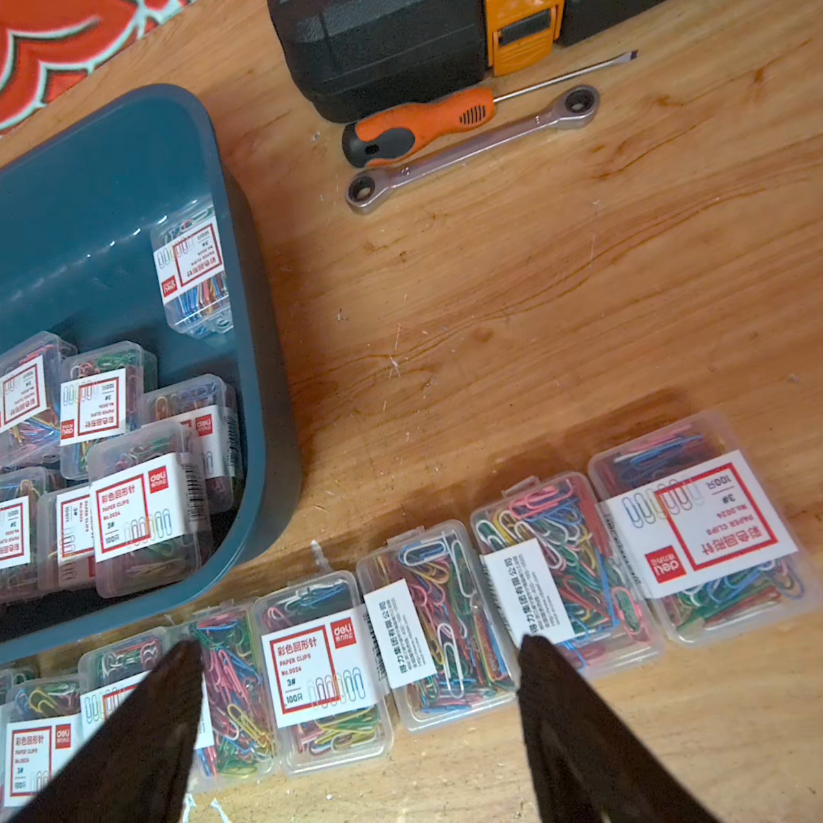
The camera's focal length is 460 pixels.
Operator: From the fingertips, how would one move along the gripper's axes to arrive at the orange-handled screwdriver seen at (420, 120) in cm? Use a full sentence.
Robot: In the end effector's own frame, reaching the orange-handled screwdriver seen at (420, 120) takes a move of 2.9 centimeters to the right, 10.4 centimeters up and 22.5 centimeters forward.
Operator: how far from the wrench seen at (472, 145) are the gripper tips right now
Use cm. Use a full sentence.
Robot: From the fingertips, the distance to the wrench seen at (472, 145) comes to 24.9 centimeters.
